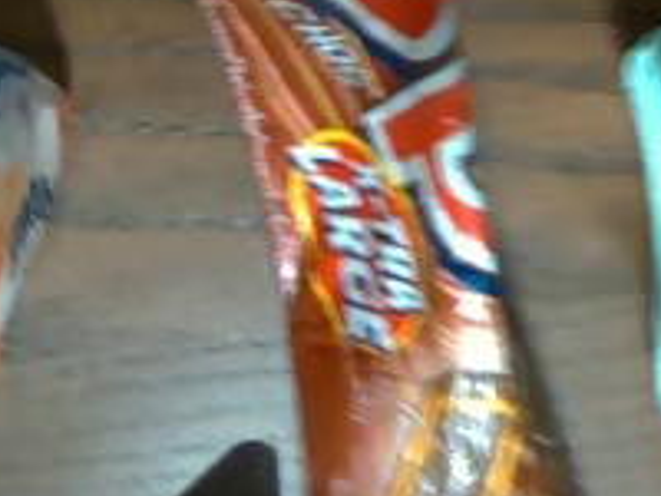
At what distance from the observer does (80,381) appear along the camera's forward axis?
17.8cm

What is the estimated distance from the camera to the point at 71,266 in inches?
6.78

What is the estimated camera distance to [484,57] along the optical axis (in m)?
0.168

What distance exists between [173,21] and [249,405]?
0.062 metres

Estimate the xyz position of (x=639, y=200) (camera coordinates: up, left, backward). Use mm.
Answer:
(8, -52, -177)

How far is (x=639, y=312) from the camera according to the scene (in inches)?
7.17

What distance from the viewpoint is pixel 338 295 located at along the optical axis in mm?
162

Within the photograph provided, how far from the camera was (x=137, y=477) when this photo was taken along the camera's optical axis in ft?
0.598

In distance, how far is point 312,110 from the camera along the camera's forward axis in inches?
5.74

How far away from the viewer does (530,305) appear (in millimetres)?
180

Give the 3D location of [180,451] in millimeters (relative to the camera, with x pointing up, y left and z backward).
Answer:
(-32, 23, -182)

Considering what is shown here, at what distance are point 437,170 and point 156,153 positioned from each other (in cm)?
4.9

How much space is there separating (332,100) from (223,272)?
0.140ft

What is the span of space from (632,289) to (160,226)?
0.079 m

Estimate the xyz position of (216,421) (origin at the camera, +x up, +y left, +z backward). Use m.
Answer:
(-0.027, 0.017, -0.181)

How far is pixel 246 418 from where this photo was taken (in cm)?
18.1

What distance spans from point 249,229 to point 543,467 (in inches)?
2.29
